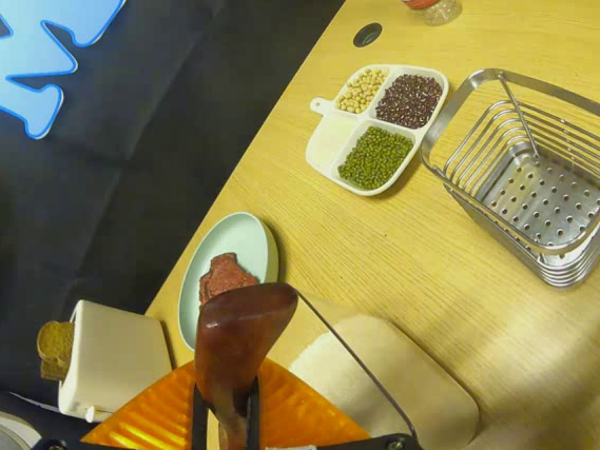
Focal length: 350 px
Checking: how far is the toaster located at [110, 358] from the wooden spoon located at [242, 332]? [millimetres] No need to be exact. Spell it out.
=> four hundred three millimetres
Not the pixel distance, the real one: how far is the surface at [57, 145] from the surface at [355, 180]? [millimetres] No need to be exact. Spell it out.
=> five hundred thirty millimetres
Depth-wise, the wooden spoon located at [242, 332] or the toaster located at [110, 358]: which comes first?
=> the wooden spoon
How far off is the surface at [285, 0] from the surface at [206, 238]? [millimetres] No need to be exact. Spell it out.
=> five hundred thirty-three millimetres
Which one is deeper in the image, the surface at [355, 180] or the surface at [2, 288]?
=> the surface at [2, 288]
